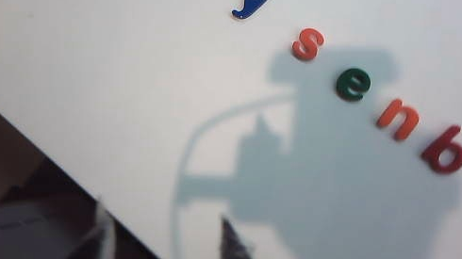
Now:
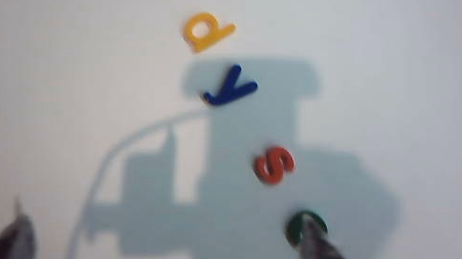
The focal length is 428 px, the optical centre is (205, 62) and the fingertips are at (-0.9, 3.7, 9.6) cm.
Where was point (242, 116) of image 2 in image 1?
[269, 17]
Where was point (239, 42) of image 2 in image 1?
out of view
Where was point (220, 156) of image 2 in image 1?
[262, 55]
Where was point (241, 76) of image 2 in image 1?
out of view
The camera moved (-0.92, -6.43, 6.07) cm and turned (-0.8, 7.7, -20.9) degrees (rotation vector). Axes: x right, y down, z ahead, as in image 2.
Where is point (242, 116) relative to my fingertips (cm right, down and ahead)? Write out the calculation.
Match in image 1: (269, 17)
Lens distortion: small
With the camera's turn undone = (269, 17) rotated by (0.8, -7.7, 20.9) degrees = (225, 27)
Parallax in y = 27 - 116 = -89 px
Pixels from centre = 27 - 62 = -35 px
Depth = (focal length * move down - pixels from centre * move ahead) / parallax = (428 * (-6.43) - (-35) * 6.07) / (-89) = (-2752.04 - (-212.45)) / (-89) = -2539.59 / (-89) = 28.5 cm
Right of the camera = (x - centre x) * depth / focal length = (242 - 205) * 28.5 / 428 = 2.5 cm
Down from the camera = (y - centre y) * depth / focal length = (116 - 62) * 28.5 / 428 = 3.6 cm
Offset = (right, down, depth) - fingertips = (2.5, 3.6, 28.5) - (-0.9, 3.7, 9.6) = (3.4, -0.1, 18.9) cm
Between the fingers? no
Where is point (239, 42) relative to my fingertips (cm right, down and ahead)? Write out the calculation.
Match in image 1: out of view, so can't triangulate
Depth by eye: about 29.3 cm
Right of the camera = (x - centre x) * depth / focal length = (239 - 205) * 29.3 / 428 = 2.3 cm
Down from the camera = (y - centre y) * depth / focal length = (42 - 62) * 29.3 / 428 = -1.4 cm
Offset = (right, down, depth) - fingertips = (2.3, -1.4, 29.3) - (-0.9, 3.7, 9.6) = (3.2, -5.1, 19.7) cm
Between the fingers? no
